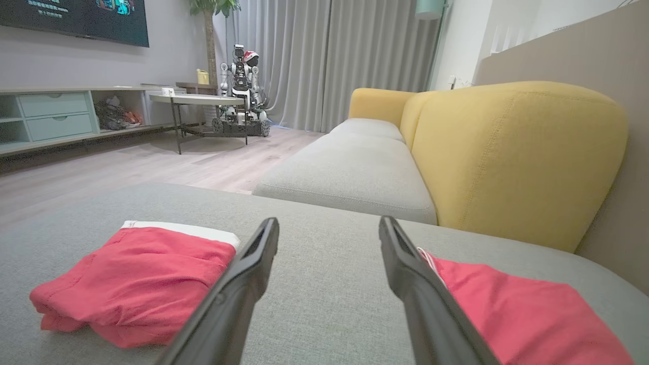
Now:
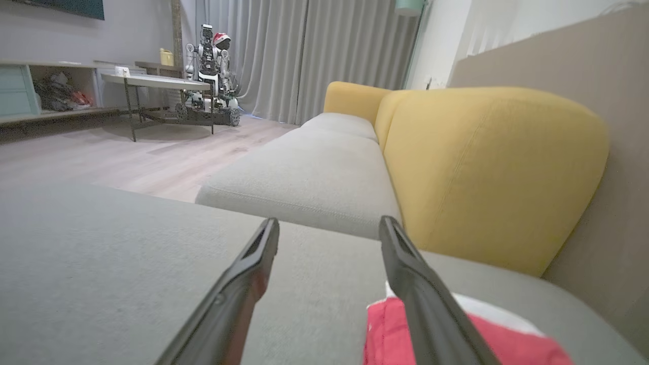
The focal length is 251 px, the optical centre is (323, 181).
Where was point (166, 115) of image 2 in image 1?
[203, 129]
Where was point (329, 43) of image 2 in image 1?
[351, 53]
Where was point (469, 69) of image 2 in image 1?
[494, 67]
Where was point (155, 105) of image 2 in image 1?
[194, 121]
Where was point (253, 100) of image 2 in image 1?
[280, 112]
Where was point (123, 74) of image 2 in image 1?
[169, 94]
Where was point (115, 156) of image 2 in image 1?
[165, 167]
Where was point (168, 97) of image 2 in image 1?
[204, 113]
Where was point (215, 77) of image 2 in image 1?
[247, 92]
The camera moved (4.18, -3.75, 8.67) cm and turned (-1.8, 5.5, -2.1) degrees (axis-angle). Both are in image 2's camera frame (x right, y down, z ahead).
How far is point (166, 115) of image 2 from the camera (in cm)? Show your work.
In image 1: (203, 129)
Lens distortion: small
Without the rotation = (203, 129) rotated by (1.8, -5.5, 2.1) degrees = (173, 113)
Shift in x = 173 - 166 = 7 px, too small to triangulate
Depth by eye: about 249.6 cm
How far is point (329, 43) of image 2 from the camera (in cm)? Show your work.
In image 1: (351, 53)
Lens distortion: small
Without the rotation = (351, 53) rotated by (1.8, -5.5, 2.1) degrees = (332, 45)
Shift in x = 332 - 329 = 3 px, too small to triangulate
Depth by eye: about 319.4 cm
